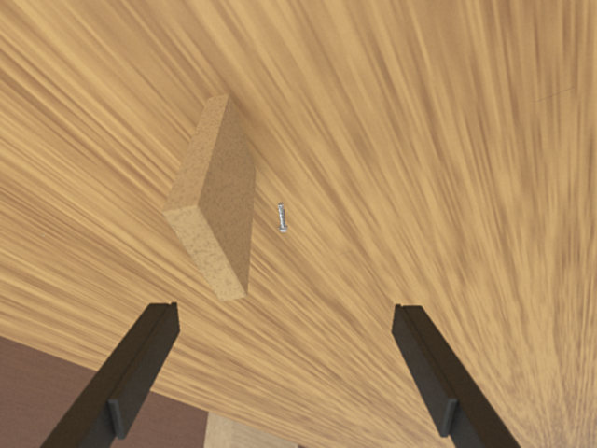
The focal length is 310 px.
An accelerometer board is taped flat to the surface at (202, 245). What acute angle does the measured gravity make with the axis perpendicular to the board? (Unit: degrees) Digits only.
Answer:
0
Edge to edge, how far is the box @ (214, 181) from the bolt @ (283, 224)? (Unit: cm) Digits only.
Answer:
3
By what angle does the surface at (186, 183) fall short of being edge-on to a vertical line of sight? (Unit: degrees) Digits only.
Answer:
0
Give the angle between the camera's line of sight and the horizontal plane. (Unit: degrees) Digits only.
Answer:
48
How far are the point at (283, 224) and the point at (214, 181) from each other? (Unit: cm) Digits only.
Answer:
11
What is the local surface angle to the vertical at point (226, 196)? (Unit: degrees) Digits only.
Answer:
0
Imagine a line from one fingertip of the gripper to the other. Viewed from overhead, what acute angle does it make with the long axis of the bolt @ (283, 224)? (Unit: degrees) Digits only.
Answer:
86
